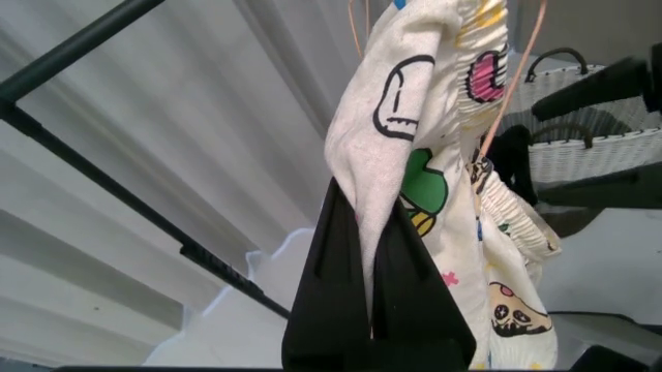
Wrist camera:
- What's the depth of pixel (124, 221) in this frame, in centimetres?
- 111.4 cm
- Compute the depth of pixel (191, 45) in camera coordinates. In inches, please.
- 38.6 in
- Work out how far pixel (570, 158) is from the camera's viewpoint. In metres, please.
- 0.816 m
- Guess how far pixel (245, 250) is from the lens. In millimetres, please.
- 1531 mm
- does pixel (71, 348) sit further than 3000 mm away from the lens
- No
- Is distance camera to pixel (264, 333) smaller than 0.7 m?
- No
